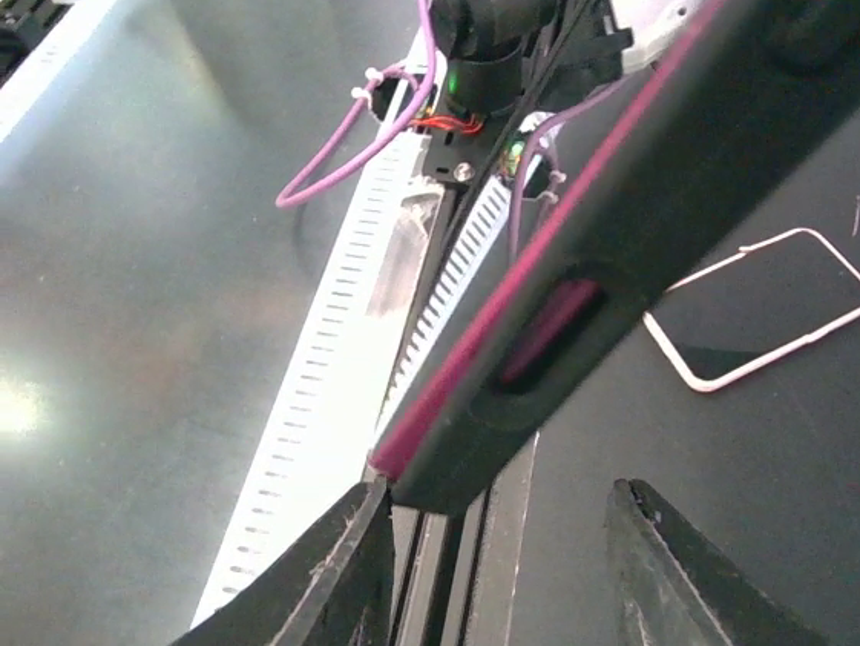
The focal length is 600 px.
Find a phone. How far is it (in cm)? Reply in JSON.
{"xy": [768, 301], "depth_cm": 41.6}
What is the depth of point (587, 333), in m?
0.063
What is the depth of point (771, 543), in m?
0.340
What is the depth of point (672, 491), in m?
0.357
